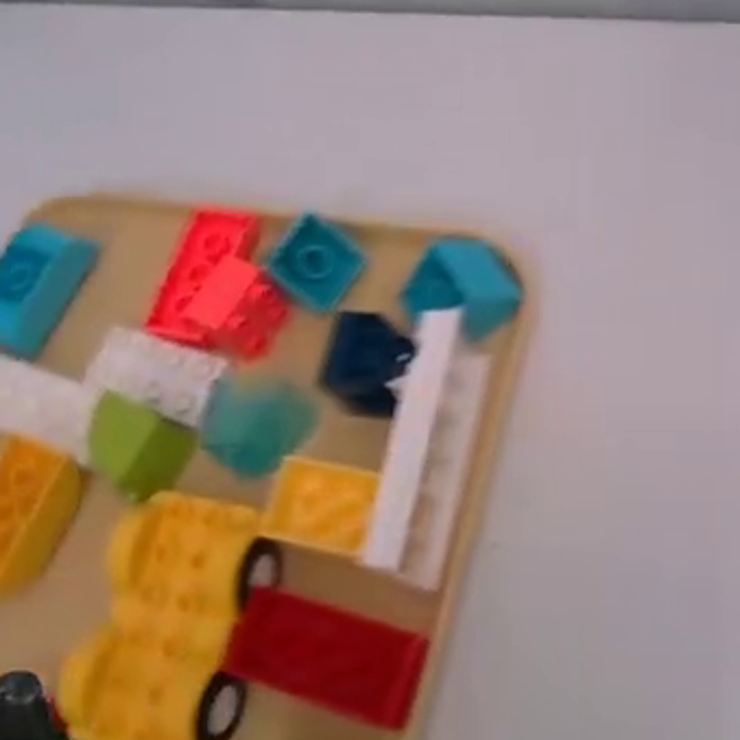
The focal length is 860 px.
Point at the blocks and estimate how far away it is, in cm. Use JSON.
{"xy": [326, 658], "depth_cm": 29.2}
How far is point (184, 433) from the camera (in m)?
0.351
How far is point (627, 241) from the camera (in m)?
0.350
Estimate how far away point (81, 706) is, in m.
0.298
